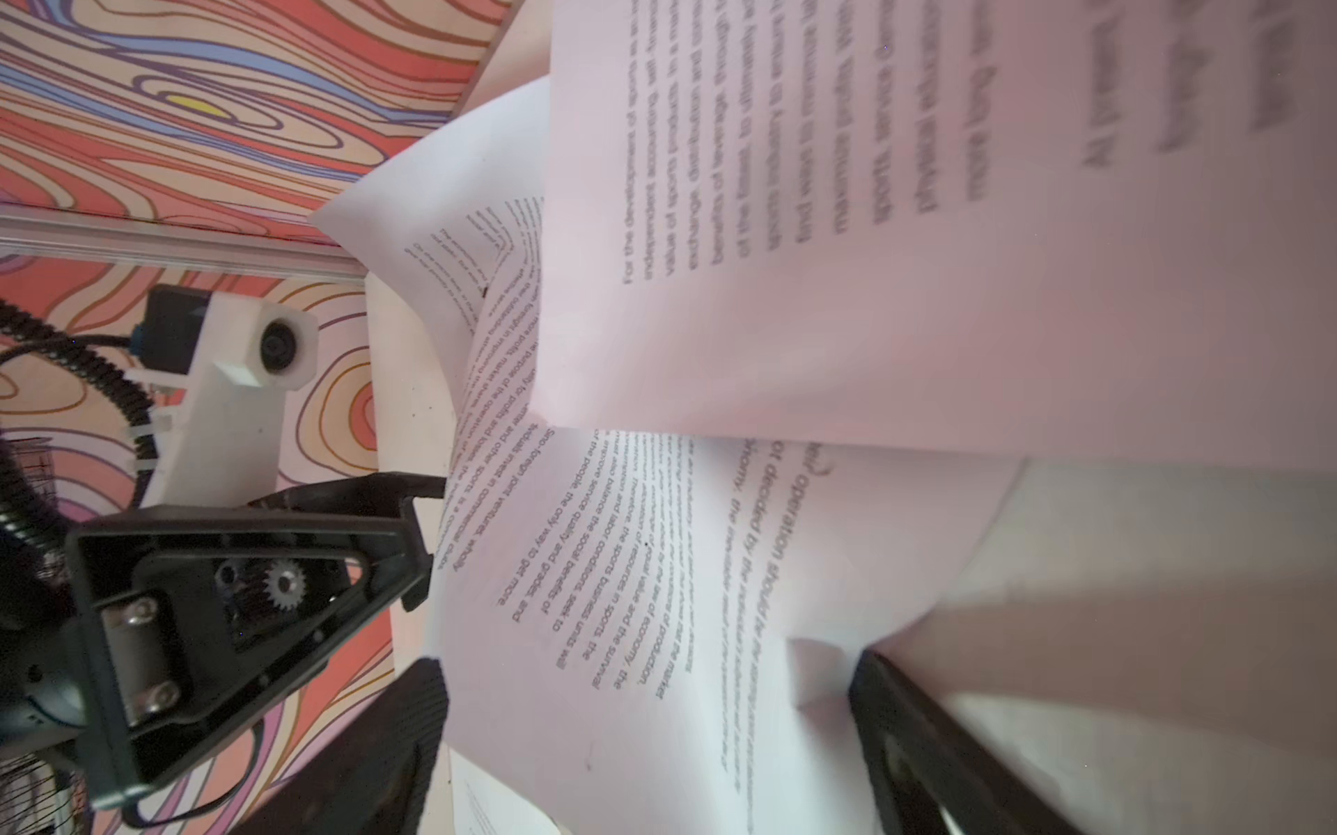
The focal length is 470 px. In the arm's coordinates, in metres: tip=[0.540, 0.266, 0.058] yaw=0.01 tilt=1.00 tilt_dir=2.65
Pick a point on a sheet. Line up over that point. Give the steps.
Sheet: at (926, 224)
Where the gripper would land: (751, 633)
Error right in the image ~ 0.037 m
Error up in the image ~ 0.083 m
Image right, in the arm's axes = (cos(yaw), sin(yaw)) = (cos(0.01), sin(0.01)) = (1.000, 0.010)
Image up, in the arm's axes = (-sin(yaw), cos(yaw)) = (-0.010, 1.000)
Move = error right * image right + error up * image up = 0.037 * (1.000, 0.010) + 0.083 * (-0.010, 1.000) = (0.036, 0.083) m
Target = tip + move = (0.540, 0.266) + (0.036, 0.083) = (0.576, 0.349) m
Length of the move = sqrt(0.036**2 + 0.083**2) = 0.090 m
Lined up to begin with (within 0.02 m)? 0.090 >= 0.02, so no
